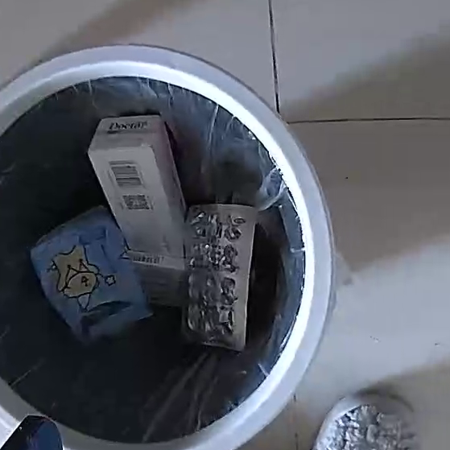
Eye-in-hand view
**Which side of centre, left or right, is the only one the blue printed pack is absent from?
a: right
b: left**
a

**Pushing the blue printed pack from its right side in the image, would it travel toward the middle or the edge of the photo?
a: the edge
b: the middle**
a

